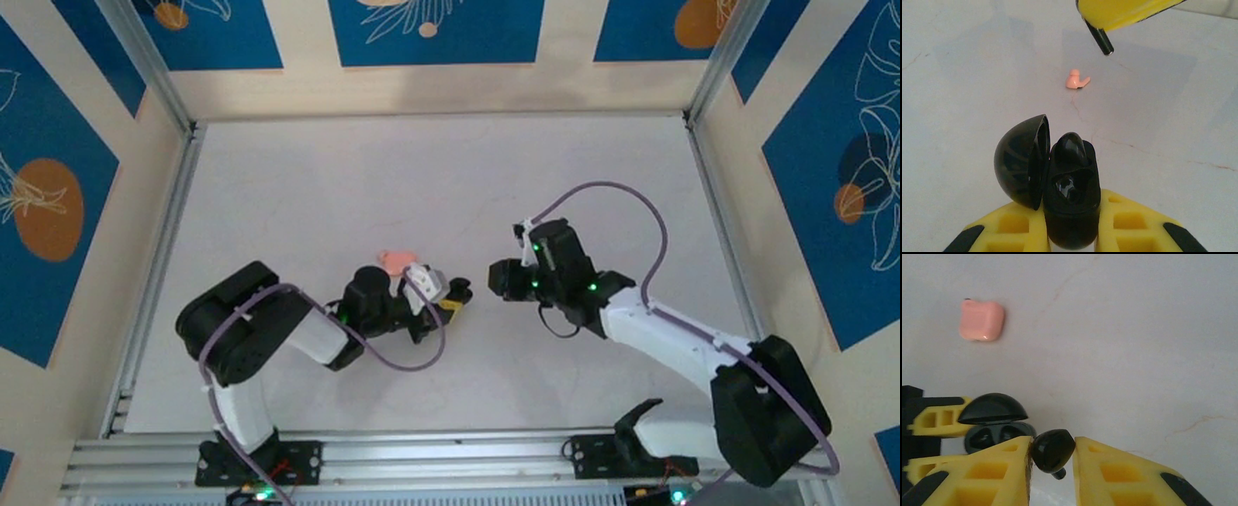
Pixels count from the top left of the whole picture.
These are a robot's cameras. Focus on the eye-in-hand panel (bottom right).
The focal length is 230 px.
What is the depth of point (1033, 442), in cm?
8.6
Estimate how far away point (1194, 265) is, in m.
0.17
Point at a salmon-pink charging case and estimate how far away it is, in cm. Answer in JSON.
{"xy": [981, 321], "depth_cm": 25.1}
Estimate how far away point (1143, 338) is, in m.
0.18
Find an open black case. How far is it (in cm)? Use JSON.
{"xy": [997, 435], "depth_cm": 14.8}
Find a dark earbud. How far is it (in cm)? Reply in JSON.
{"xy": [1052, 447], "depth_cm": 8.3}
